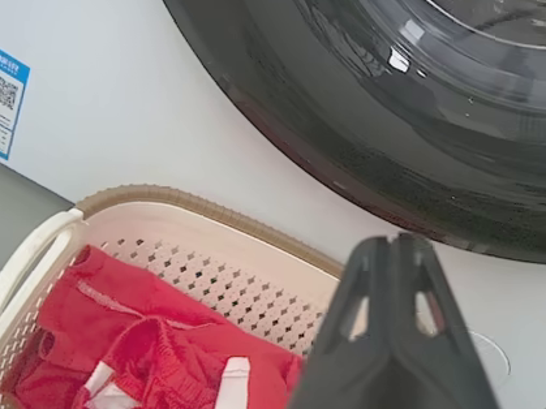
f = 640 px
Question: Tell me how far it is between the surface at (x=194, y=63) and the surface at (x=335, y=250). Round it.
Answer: The Euclidean distance from the surface at (x=194, y=63) to the surface at (x=335, y=250) measures 17 cm.

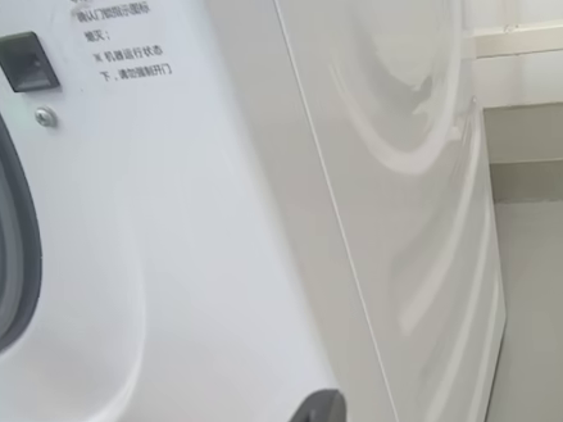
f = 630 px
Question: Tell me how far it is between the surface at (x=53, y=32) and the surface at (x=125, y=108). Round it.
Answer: The Euclidean distance from the surface at (x=53, y=32) to the surface at (x=125, y=108) measures 4 cm.

